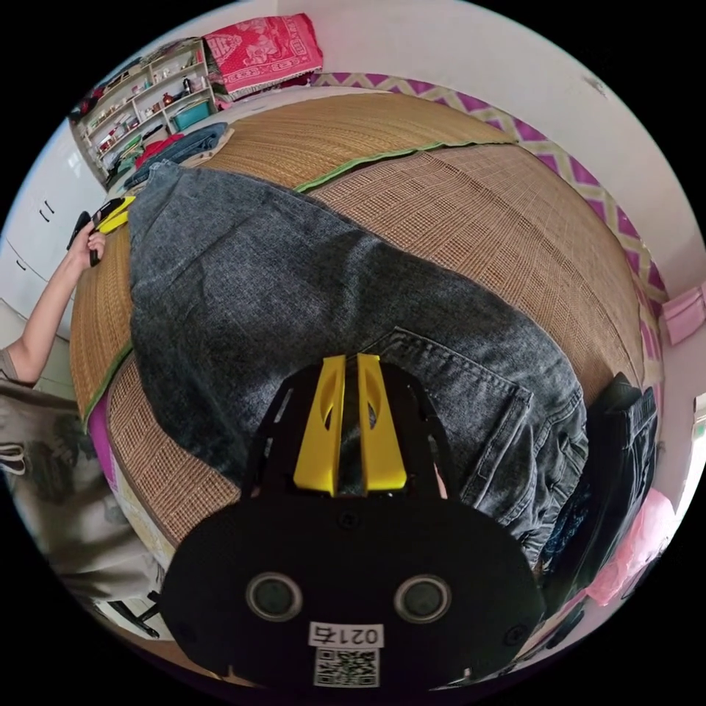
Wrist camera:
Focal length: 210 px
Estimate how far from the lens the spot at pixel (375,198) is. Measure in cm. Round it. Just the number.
28
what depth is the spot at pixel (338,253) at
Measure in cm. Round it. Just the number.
23
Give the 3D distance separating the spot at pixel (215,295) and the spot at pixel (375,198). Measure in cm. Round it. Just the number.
28
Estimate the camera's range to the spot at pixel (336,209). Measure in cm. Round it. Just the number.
27
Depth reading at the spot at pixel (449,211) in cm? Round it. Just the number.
29
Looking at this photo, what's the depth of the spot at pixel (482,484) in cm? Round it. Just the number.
15
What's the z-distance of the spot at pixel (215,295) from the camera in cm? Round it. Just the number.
21
